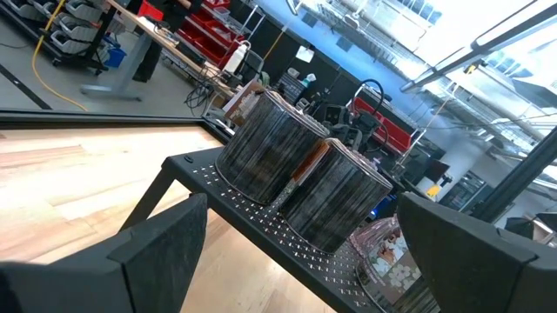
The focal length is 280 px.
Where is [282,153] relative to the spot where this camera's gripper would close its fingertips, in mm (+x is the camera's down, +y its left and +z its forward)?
(-24, 9, 151)

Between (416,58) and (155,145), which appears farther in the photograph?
(416,58)

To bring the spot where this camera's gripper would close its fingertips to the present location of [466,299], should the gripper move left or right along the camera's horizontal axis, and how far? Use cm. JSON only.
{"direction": "right", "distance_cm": 3.9}

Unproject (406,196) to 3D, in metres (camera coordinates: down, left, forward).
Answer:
(0.014, -0.046, 0.103)

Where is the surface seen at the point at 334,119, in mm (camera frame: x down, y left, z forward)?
(-90, -121, 634)

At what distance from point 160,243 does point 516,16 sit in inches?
159.50

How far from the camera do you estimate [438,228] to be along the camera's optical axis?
0.084 m

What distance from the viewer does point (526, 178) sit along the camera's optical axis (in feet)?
1.858

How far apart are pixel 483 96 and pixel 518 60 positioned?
54.3 centimetres

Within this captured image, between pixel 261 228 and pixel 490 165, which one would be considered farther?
pixel 490 165

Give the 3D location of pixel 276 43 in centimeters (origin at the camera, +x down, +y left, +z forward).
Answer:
(-158.0, 6.2, 384.3)

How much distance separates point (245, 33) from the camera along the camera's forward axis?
153.18 inches

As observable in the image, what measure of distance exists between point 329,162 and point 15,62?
302.4 centimetres

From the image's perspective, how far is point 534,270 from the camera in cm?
5.6

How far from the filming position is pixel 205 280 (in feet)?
1.119

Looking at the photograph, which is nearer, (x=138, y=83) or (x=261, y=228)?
(x=261, y=228)

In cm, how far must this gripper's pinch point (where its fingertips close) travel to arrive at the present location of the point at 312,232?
17.2

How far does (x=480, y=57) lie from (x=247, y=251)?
4.123 meters

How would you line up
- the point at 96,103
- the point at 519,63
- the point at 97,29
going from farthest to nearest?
the point at 519,63
the point at 97,29
the point at 96,103

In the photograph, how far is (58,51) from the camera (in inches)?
102.91

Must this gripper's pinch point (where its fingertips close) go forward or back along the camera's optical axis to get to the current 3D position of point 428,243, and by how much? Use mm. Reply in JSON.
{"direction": "back", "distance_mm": 21}

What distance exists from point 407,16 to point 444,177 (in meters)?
2.293

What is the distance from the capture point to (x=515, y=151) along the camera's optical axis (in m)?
3.715

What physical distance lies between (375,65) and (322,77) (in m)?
0.908

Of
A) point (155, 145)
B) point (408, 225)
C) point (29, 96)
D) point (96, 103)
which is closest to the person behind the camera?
point (408, 225)

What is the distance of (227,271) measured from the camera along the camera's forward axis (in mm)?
380

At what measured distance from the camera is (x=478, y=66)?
144.30 inches
